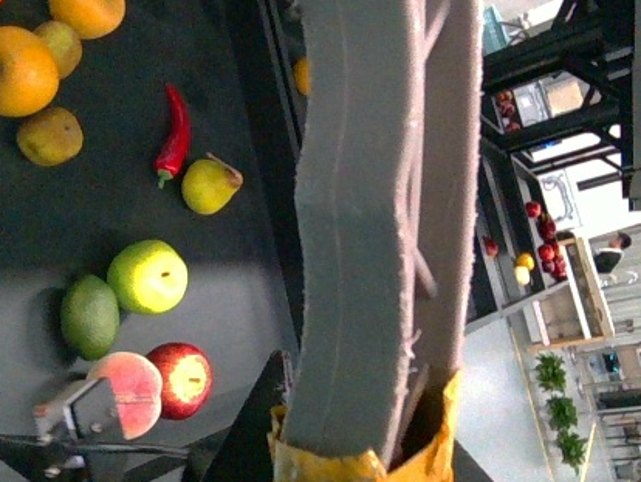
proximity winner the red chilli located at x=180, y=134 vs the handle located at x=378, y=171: the handle
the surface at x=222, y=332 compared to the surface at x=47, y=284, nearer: the surface at x=47, y=284
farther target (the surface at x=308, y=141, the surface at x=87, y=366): the surface at x=87, y=366
